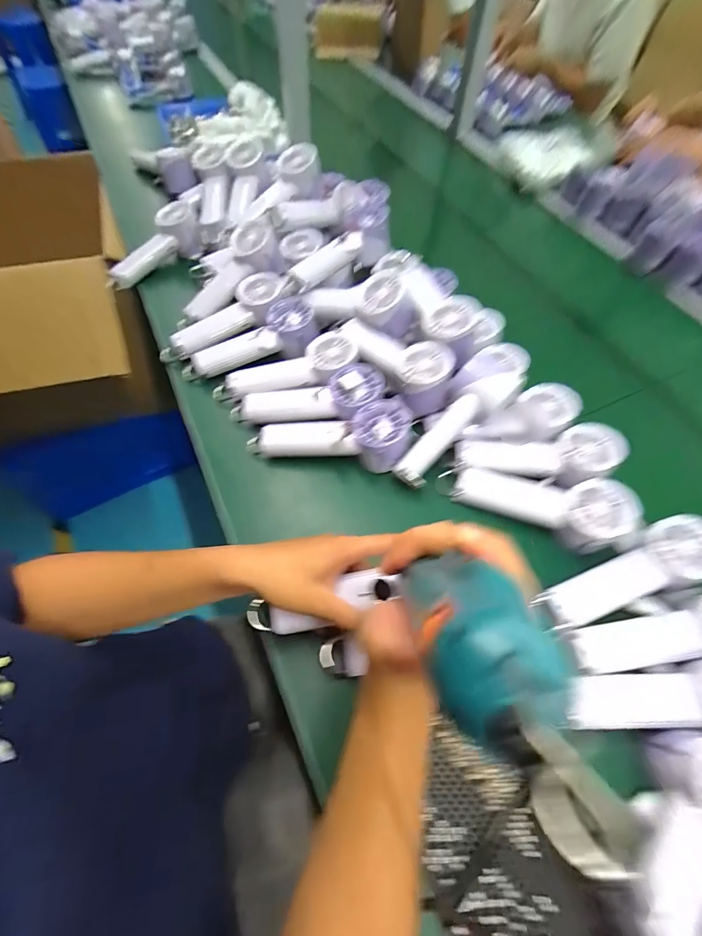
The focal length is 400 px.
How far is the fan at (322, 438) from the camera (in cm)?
50.7
